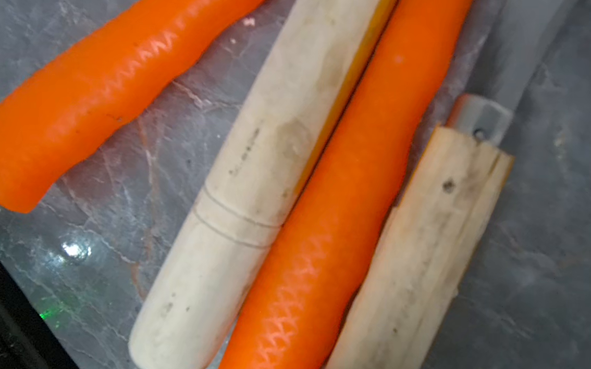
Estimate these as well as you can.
1. Say the depth of the orange handle seen at (x=332, y=212). Round it.
Roughly 9 cm.
2. Find the depth of the surface at (x=401, y=317). Round it.
That's 8 cm.
3. Work out how far the wooden handle seen at (x=391, y=297) is from the camera's viewpoint. Round it.
Approximately 8 cm.
4. I'm trying to tell which is farther from the camera, the surface at (x=49, y=229) or the surface at (x=211, y=219).
It's the surface at (x=49, y=229).
5. ok so the surface at (x=90, y=307) and the surface at (x=372, y=95), which one is further away from the camera in this shot
Probably the surface at (x=90, y=307).
